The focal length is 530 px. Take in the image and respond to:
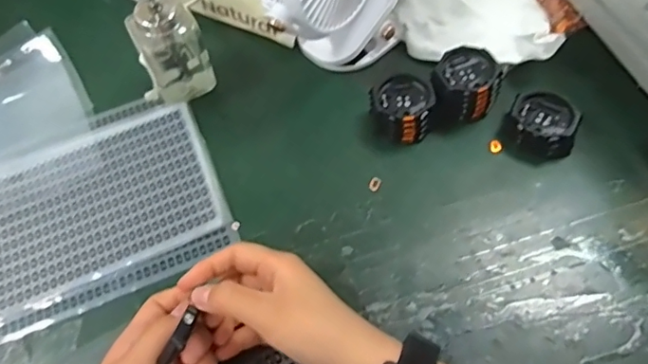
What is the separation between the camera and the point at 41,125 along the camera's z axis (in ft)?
1.605

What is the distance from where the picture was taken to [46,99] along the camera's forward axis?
50.0 centimetres

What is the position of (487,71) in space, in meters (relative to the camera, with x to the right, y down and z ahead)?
(0.140, -0.096, 0.450)

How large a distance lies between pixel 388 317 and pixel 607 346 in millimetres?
150

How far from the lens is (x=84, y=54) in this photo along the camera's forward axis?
686mm

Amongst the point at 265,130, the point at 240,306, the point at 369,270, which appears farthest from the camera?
the point at 265,130

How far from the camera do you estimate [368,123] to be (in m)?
0.477

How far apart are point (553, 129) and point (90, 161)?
1.315 ft

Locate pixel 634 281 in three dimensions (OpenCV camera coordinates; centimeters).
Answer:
(22.7, 7.1, 39.9)

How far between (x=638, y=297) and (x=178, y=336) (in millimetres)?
321

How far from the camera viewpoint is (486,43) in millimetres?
490

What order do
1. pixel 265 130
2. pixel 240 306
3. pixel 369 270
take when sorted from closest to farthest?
1. pixel 240 306
2. pixel 369 270
3. pixel 265 130

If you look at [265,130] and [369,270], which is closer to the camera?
[369,270]

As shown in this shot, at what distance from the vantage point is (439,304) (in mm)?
399

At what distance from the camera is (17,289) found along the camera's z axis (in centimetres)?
41.4

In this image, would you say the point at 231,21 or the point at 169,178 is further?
the point at 231,21

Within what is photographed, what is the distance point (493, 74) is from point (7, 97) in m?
0.462

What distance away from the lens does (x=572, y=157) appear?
451mm

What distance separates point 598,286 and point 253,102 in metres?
0.324

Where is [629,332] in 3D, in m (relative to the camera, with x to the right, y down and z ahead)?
(0.212, 0.103, 0.383)

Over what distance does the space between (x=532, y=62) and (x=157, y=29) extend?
0.339m

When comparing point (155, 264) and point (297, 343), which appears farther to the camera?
point (155, 264)

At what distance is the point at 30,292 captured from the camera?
41.2 cm
